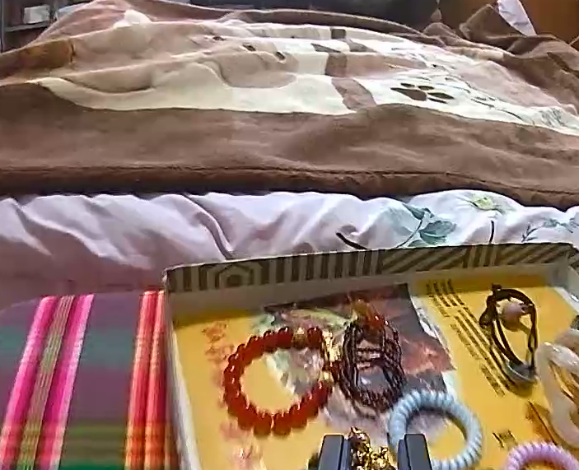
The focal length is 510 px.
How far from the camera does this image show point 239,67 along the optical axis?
0.939m

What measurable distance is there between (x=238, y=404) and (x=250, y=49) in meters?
0.921

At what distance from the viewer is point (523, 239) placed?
561 mm

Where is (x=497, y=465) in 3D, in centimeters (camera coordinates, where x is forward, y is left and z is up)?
(23.0, -10.8, -12.1)

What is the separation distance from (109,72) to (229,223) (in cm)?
41.3

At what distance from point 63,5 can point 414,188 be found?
2211 mm

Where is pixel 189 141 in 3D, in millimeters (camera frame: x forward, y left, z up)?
(654, 133, 124)

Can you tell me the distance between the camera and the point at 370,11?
2.118 m

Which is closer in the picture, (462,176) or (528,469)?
(528,469)

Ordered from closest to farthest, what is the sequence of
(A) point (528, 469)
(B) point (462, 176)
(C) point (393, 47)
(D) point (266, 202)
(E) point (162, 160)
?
(A) point (528, 469) → (D) point (266, 202) → (E) point (162, 160) → (B) point (462, 176) → (C) point (393, 47)

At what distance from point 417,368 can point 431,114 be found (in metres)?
0.685

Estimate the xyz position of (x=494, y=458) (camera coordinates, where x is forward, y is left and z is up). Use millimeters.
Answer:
(235, -108, -118)

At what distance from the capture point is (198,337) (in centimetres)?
30.5

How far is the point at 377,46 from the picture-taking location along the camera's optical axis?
1.501 meters

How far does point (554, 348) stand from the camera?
248mm

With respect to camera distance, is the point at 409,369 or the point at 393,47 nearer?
the point at 409,369

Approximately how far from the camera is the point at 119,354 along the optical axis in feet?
0.955

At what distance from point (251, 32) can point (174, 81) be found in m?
0.603

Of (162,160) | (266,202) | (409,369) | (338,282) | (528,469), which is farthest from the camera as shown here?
(162,160)

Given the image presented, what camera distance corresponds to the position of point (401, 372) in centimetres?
28.1

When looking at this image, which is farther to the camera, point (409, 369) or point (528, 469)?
point (409, 369)

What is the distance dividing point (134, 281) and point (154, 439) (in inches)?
11.28

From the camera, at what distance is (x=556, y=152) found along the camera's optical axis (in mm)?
860
